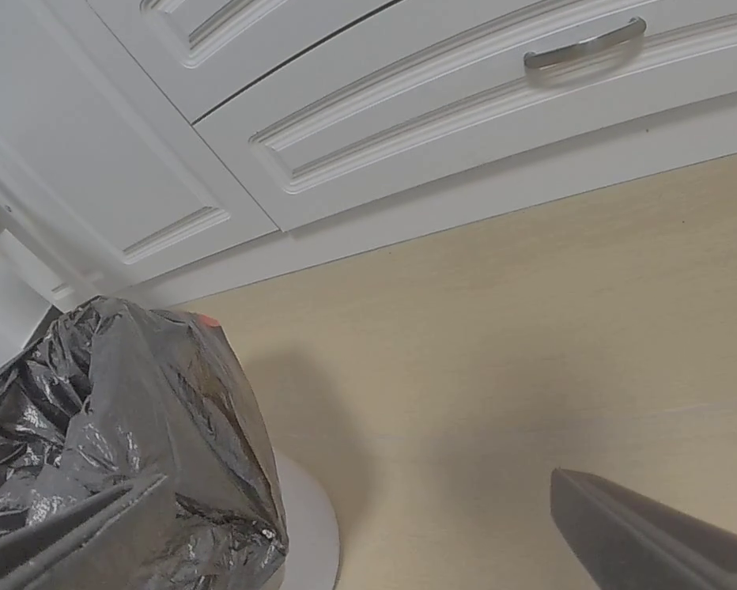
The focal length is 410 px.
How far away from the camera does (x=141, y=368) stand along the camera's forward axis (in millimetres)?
183

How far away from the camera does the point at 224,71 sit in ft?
1.20

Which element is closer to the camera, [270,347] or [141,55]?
[141,55]

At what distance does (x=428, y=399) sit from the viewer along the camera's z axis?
0.36m

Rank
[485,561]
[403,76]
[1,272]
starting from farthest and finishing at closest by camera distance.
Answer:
[1,272], [403,76], [485,561]

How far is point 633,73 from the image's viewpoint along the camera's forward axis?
11.54 inches

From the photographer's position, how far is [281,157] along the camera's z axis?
0.44 meters

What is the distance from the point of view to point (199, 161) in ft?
1.52

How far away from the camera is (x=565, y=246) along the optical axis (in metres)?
0.39

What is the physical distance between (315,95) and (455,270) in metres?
0.23

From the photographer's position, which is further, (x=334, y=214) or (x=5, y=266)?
(x=5, y=266)

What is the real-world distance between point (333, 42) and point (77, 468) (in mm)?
365

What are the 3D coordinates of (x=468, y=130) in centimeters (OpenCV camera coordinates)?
(9.8, -15.9, 37.5)

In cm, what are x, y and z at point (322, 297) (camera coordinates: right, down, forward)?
(-6.1, 0.4, 53.9)

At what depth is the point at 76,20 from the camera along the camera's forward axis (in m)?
0.33

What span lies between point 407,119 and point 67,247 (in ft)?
2.28

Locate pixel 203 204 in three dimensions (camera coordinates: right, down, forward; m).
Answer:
(-0.223, -0.122, 0.521)

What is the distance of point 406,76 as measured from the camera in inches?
13.59

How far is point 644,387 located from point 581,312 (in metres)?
0.09

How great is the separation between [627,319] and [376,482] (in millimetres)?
251

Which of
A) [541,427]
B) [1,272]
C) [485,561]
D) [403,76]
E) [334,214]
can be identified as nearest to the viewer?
[485,561]

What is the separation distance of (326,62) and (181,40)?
0.15 m

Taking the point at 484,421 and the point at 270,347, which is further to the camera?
the point at 270,347
